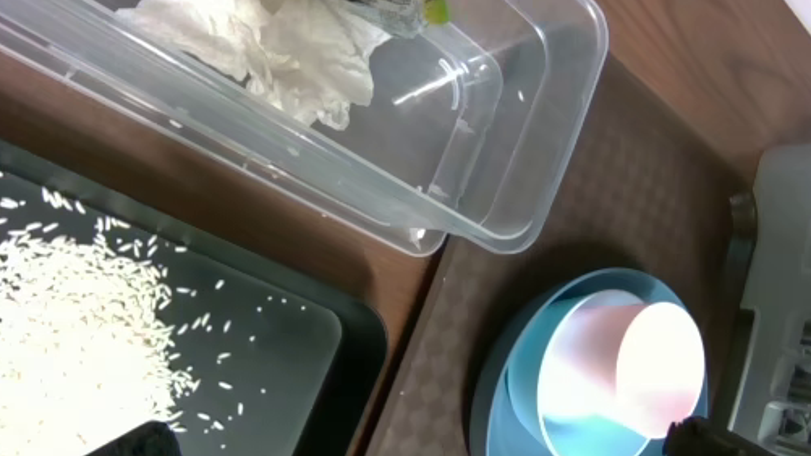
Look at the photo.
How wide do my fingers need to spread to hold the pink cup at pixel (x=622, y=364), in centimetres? 6.5 centimetres
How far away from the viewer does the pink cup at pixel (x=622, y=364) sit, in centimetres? 28.1 centimetres
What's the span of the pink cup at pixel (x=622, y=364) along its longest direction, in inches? 3.6 inches
